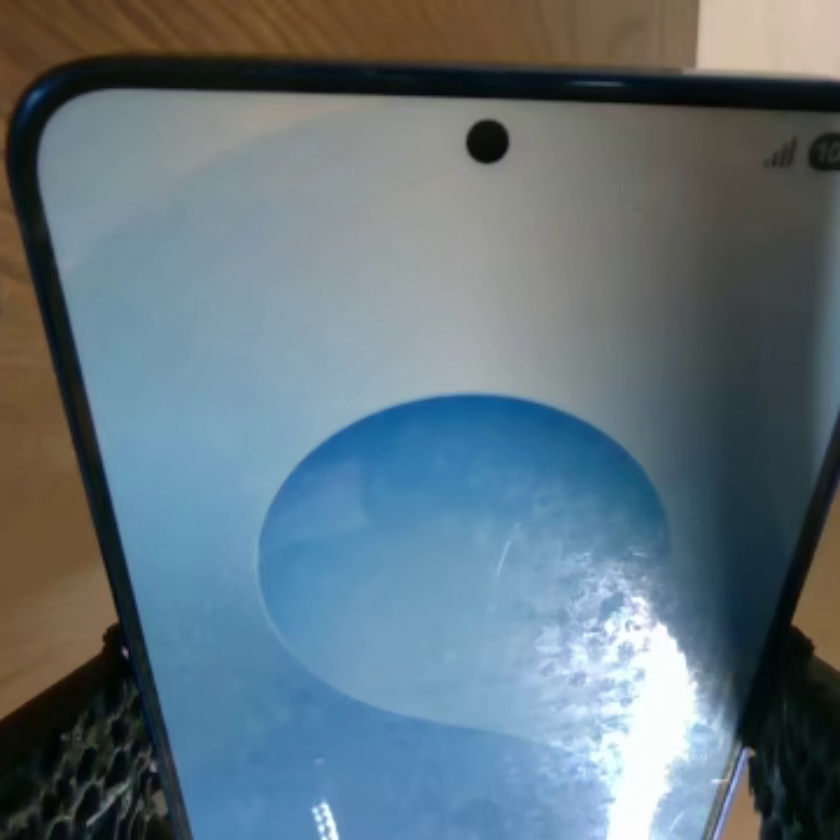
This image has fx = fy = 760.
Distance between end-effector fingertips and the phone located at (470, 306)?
5.2 centimetres
